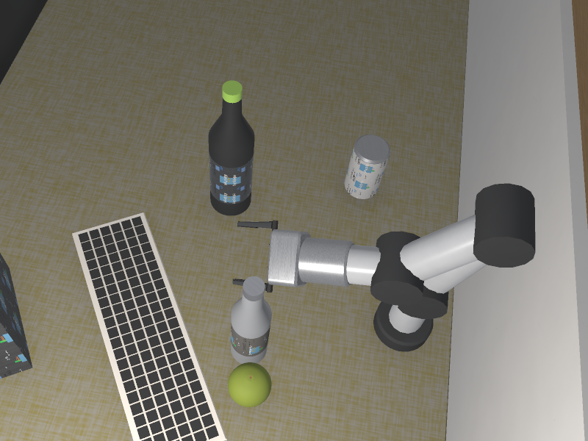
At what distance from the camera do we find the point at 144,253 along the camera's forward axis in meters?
1.16

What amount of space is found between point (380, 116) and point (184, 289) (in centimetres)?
55.6

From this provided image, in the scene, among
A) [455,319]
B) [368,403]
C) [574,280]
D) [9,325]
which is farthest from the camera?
[455,319]

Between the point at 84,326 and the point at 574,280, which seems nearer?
the point at 574,280

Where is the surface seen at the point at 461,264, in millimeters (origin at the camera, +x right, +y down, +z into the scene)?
(220, 58, 884)

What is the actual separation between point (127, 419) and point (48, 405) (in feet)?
0.42

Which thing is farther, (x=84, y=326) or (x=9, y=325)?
(x=84, y=326)

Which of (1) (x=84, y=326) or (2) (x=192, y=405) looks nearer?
(2) (x=192, y=405)

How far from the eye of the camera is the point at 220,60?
144.3 cm

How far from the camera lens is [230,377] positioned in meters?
1.03

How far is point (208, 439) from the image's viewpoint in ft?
3.32

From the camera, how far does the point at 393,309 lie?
1092 millimetres

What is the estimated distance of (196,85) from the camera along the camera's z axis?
1.40 m

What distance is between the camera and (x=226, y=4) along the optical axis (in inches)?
60.52

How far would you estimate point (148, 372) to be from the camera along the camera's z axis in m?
1.06

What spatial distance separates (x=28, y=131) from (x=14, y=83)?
0.13 metres

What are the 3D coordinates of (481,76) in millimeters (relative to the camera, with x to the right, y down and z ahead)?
(446, -342, 1597)

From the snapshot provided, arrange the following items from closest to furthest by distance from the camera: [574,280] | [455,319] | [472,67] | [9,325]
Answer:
[574,280], [9,325], [455,319], [472,67]

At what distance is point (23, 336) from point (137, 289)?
0.622 feet

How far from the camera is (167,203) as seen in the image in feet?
4.07

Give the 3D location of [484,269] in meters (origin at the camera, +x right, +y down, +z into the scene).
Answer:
(0.353, 0.091, 1.243)

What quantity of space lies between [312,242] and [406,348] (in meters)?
0.27

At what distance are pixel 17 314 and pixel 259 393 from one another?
0.41m
